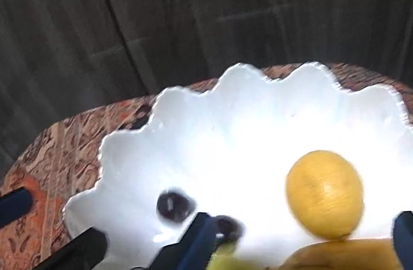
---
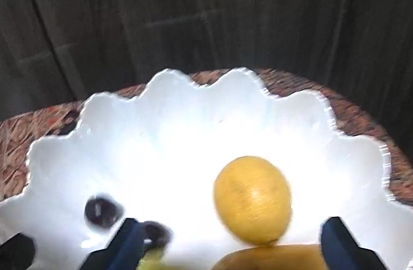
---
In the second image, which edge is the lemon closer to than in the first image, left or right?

left

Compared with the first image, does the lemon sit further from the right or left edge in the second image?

right

